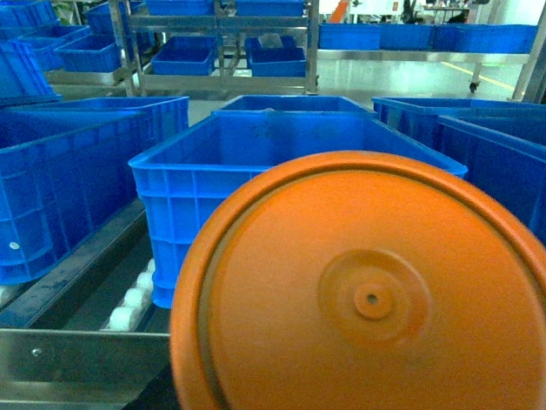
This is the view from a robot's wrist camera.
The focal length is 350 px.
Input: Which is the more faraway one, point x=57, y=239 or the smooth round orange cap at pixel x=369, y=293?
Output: point x=57, y=239
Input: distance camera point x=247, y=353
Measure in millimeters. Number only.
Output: 103
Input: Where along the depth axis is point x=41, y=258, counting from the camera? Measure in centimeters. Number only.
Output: 43.3
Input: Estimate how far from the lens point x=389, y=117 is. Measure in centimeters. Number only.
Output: 97.9
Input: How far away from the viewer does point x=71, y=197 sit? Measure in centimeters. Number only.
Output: 48.7
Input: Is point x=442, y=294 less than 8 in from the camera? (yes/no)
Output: Yes.
